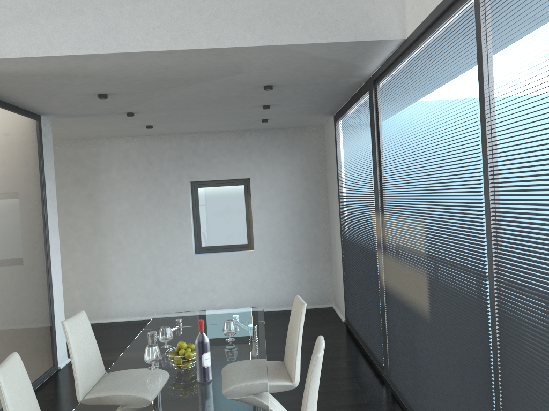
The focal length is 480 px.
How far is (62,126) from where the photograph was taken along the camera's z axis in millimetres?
5755

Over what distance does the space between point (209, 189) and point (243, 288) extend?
158 cm

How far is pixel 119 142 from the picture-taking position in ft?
22.9

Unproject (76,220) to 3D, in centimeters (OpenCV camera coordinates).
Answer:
(-289, 22, 696)

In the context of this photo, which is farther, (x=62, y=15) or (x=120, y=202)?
(x=120, y=202)

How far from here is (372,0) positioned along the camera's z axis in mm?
3163

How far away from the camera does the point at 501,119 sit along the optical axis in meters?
2.03

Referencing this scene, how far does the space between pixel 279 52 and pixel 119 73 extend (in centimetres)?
123

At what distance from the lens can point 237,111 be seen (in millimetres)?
5456

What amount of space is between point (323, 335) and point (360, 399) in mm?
1827

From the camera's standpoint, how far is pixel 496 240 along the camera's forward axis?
2.14 m

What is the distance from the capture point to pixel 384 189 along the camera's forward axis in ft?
13.2

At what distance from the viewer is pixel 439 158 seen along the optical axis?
2796 mm

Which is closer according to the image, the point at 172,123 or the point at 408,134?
the point at 408,134

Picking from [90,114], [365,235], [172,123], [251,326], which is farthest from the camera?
[172,123]

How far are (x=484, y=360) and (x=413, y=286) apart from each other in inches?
40.3

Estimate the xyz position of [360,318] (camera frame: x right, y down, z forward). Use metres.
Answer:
(0.95, 1.25, 5.26)

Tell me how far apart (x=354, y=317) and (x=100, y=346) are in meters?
3.09

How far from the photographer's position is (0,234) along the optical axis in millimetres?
4089

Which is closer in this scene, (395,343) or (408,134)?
(408,134)

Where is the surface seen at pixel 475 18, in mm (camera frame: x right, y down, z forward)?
(931, -866, 2198)

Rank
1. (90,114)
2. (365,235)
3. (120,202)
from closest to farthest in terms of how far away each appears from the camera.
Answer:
(365,235), (90,114), (120,202)

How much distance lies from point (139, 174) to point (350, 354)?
13.1 ft
